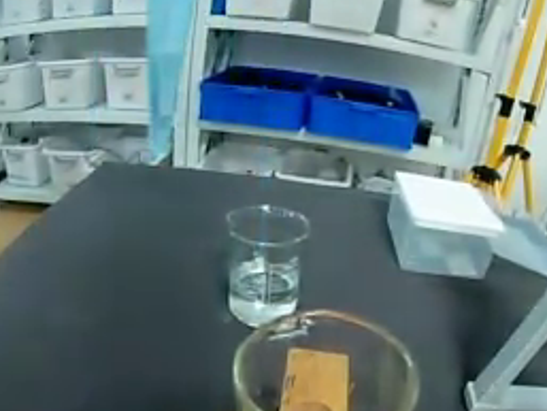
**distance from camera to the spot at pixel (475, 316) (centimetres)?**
38.8cm

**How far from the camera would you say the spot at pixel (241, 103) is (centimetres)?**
171.2cm

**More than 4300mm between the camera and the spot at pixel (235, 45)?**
no

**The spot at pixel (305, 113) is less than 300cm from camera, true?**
yes

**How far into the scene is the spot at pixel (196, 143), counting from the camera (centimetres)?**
185.9cm

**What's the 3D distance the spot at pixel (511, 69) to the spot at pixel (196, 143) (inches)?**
50.9in

